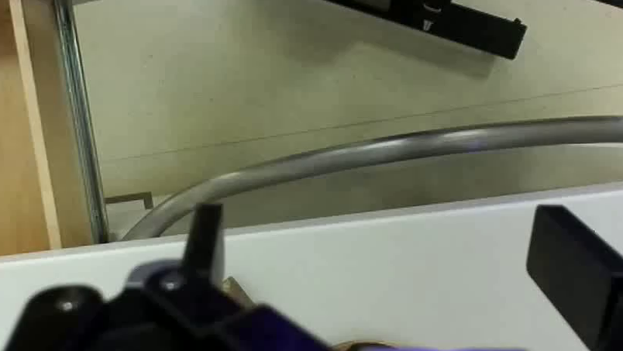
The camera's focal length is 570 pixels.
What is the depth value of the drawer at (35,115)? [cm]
55.6 cm
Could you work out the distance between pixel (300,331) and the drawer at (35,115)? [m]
0.547 m
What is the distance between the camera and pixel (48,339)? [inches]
3.7 in
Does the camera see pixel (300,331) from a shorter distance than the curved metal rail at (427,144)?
yes
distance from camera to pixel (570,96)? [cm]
129.9 cm
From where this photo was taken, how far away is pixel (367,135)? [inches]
52.5 in
